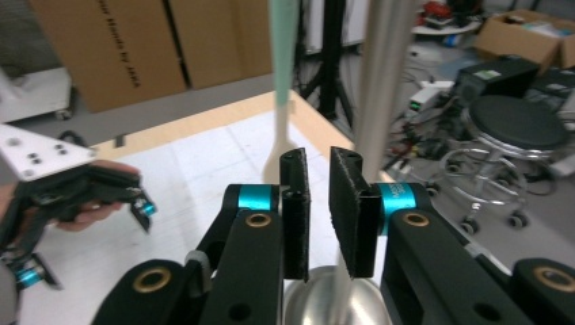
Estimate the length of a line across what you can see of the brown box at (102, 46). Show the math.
Actual size ≈ 61.7 cm
Edge pixels: (60, 57), (169, 30)
Size in the image = √((169 - 60)² + (57 - 30)²) = 112 px
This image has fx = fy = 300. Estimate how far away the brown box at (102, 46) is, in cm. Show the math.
Depth = focal length · actual size / size in the image = 300 · 61.7 / 112 = 165.3 cm
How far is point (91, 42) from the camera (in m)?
1.666
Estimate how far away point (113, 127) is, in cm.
178.9
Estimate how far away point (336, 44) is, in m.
1.416
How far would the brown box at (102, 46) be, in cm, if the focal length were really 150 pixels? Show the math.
Depth = focal length · actual size / size in the image = 150 · 61.7 / 112 = 82.6 cm
